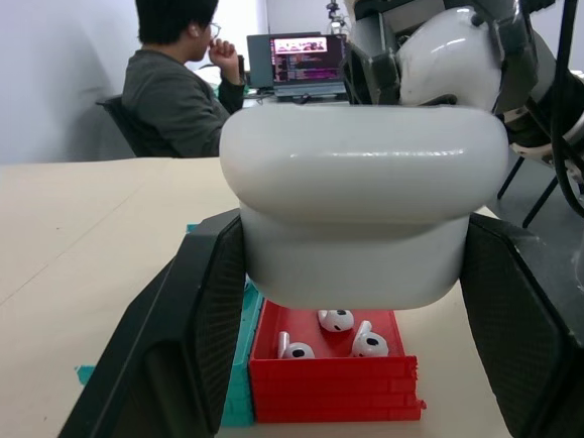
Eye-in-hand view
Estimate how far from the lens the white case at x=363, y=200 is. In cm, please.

7.3

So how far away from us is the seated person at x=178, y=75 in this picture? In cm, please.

96.7

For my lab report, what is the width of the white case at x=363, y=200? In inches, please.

2.0

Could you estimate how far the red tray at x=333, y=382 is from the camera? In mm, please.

179

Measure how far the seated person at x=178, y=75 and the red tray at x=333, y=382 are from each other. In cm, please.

94.2

